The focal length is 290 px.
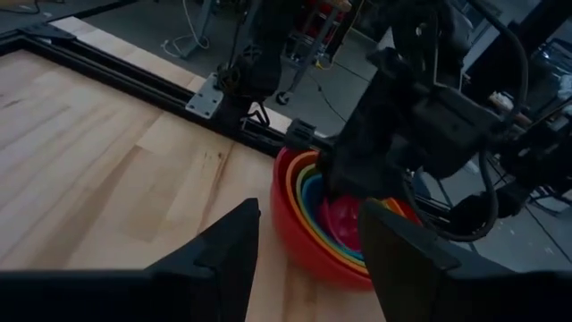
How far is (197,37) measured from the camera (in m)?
2.71

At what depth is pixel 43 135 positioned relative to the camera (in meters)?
0.39

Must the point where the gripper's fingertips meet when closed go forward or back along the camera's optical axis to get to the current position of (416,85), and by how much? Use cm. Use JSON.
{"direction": "forward", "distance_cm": 17.2}

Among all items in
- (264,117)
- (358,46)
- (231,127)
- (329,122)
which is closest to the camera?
(231,127)

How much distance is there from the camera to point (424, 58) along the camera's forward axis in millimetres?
270

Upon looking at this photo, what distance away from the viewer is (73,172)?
371mm

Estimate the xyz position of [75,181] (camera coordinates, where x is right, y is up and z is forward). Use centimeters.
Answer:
(-27.0, -2.2, 36.4)

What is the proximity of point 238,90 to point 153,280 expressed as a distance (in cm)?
50.4

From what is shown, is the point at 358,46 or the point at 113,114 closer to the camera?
the point at 113,114

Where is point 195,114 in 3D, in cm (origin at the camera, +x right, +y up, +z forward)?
(-17.5, 9.2, 54.6)

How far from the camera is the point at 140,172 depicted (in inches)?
16.48

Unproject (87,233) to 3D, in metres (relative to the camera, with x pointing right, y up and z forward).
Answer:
(-0.228, -0.080, 0.325)

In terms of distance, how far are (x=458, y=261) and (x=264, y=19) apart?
0.47m

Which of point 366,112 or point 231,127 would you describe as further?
point 231,127

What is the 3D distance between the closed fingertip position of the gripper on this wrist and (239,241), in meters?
0.04

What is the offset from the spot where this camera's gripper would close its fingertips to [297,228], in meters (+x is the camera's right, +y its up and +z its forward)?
(0.000, -0.057, 0.230)

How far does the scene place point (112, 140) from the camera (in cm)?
43.7

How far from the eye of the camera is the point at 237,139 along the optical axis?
1.882 feet

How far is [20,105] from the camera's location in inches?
16.04

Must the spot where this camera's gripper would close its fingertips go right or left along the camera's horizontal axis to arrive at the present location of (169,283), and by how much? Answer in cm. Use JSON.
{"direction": "left", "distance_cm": 2.6}

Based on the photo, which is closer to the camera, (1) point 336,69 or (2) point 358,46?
(1) point 336,69

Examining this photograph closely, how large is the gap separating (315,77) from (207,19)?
1.56 m

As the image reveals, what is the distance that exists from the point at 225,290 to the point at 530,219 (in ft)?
15.23

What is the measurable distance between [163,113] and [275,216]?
0.31 meters

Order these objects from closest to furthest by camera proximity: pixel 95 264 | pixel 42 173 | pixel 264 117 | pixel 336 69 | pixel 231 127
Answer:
pixel 95 264 → pixel 42 173 → pixel 231 127 → pixel 264 117 → pixel 336 69

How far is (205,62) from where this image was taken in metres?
2.52

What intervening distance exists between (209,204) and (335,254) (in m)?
0.20
